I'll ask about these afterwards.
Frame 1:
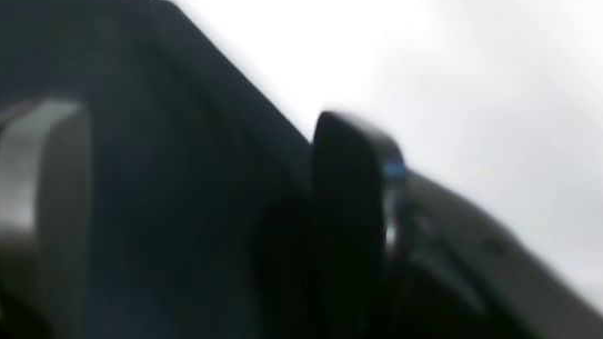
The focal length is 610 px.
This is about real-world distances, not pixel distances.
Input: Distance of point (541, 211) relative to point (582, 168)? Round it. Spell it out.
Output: two centimetres
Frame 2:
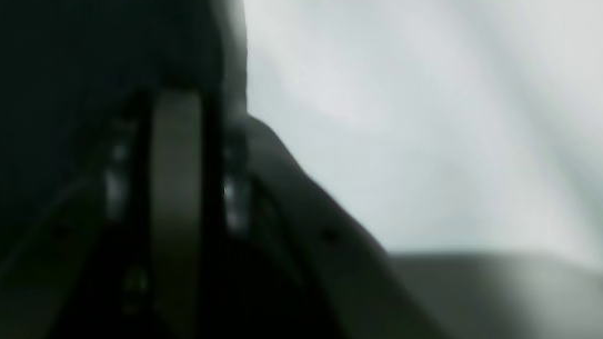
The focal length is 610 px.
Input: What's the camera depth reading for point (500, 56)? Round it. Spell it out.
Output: sixteen centimetres
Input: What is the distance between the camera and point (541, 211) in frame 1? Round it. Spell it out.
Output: twenty centimetres
